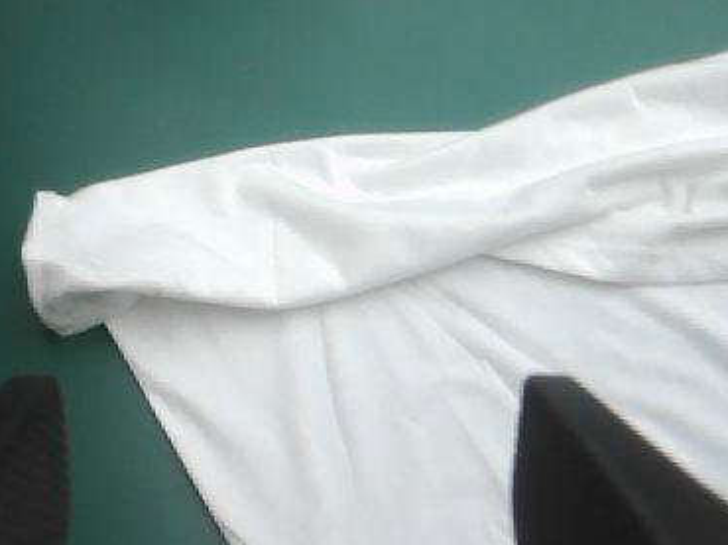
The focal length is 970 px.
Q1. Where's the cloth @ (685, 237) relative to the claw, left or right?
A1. right

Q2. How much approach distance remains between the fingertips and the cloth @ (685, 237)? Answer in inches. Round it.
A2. 14

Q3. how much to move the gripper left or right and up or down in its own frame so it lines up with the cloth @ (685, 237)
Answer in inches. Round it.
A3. right: 8, down: 5

